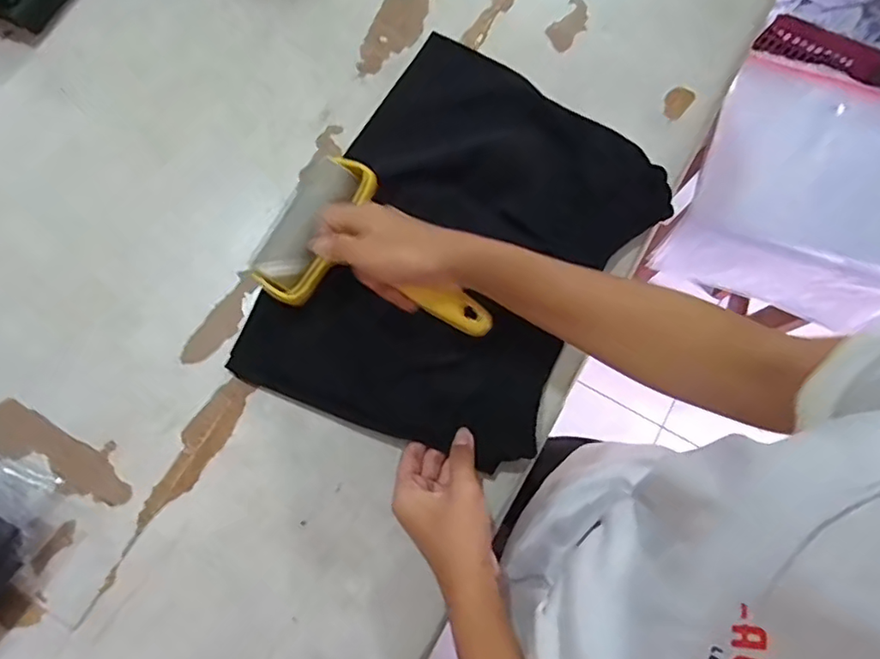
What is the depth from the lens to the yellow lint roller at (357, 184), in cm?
41.5
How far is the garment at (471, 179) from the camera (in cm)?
45.6
